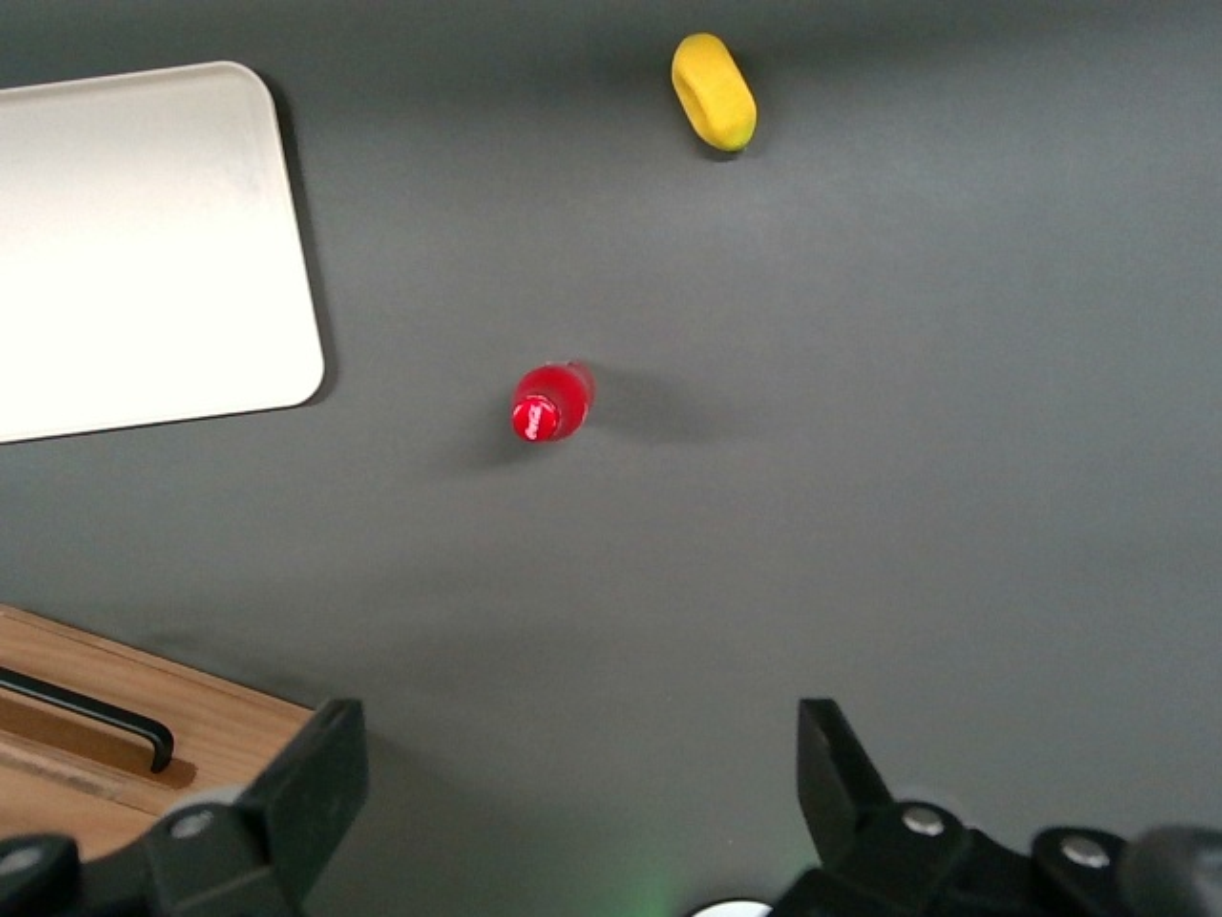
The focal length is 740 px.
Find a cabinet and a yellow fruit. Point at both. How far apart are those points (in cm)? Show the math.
Cabinet: pixel (210, 738), depth: about 60.3 cm
Yellow fruit: pixel (713, 90), depth: about 52.1 cm
Offset across the image: about 63.7 cm
Depth offset = 60.3 - 52.1 = 8.2 cm
Straight-line distance = sqrt(offset across the image^2 + depth offset^2) = sqrt(63.7^2 + 8.2^2) = 64.2 cm
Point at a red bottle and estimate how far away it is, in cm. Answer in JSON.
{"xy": [550, 405], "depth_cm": 45.2}
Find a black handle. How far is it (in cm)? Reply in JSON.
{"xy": [109, 717], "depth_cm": 56.2}
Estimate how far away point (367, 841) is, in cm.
69.1
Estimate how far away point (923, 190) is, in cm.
59.4
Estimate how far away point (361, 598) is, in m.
0.654
